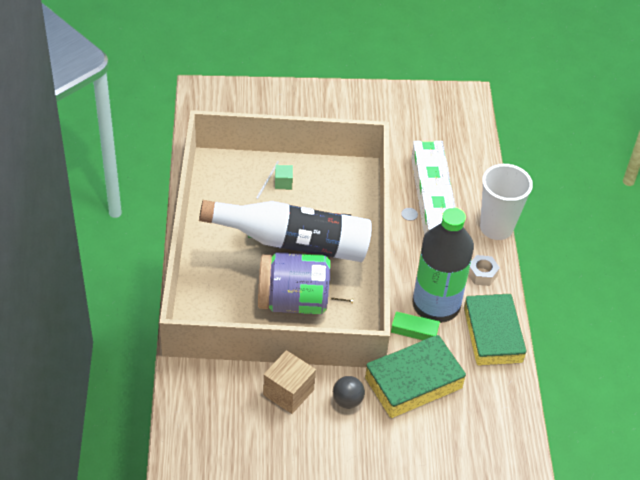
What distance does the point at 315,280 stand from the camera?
166.5 centimetres

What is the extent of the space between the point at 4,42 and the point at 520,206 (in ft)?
2.456

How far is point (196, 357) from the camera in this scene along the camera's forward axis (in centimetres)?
166.7

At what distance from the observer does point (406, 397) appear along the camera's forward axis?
160.4 centimetres

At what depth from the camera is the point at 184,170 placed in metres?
1.789

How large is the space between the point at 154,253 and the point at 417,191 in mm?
1038

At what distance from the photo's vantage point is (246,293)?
174.0 cm

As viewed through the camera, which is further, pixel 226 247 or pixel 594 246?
pixel 594 246

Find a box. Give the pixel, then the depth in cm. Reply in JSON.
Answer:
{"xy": [431, 181], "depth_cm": 185.0}

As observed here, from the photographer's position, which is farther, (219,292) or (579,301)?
(579,301)

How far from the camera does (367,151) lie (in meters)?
1.915

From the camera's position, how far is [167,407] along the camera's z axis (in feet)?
5.299

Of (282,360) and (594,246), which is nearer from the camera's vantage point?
(282,360)

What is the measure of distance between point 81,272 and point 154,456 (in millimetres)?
908

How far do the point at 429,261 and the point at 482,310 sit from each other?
12.6cm

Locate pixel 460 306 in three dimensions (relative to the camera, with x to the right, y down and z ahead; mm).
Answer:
(196, 93, 1729)

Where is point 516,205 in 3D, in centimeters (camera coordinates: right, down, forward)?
(28.0, -4.9, 176.4)

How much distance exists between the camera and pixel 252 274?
5.782ft

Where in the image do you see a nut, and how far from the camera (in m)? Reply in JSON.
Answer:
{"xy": [486, 265], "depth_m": 1.787}
